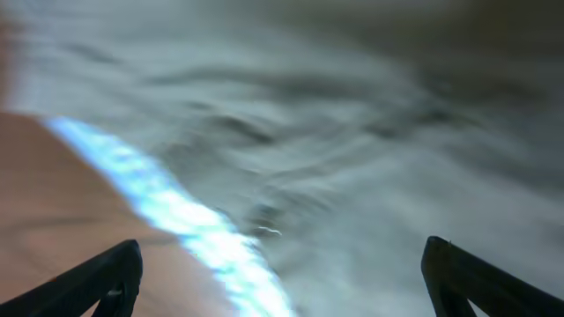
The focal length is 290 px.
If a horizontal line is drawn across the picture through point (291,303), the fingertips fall above it.
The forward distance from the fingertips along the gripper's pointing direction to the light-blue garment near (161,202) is 0.113 metres.
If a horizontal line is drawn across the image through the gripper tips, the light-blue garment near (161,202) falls above it.
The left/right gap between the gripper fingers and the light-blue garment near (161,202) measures 0.091 metres left.
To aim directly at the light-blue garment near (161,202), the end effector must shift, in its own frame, down.
